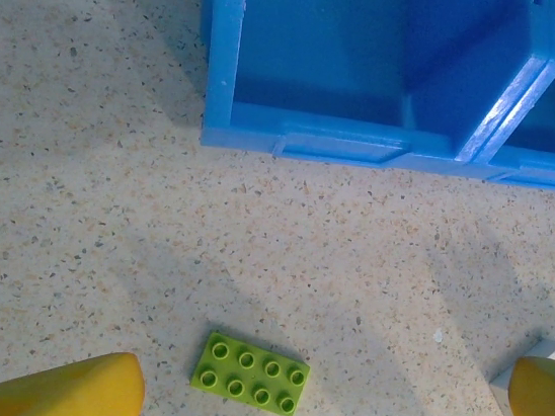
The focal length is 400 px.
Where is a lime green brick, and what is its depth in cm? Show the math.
Pixel: (251, 373)
Opposite edges: (201, 358), (301, 393)
Apparent span = √((301 − 201)² + (393 − 358)²) = 106 px
Actual span ≈ 6.2 cm
Distance = focal length × actual span ÷ apparent span = 400 × 6.2 ÷ 106 = 23.4 cm
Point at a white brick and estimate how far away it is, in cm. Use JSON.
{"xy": [548, 348], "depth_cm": 29.4}
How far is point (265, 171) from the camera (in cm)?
25.0
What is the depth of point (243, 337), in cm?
23.6
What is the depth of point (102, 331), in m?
0.212
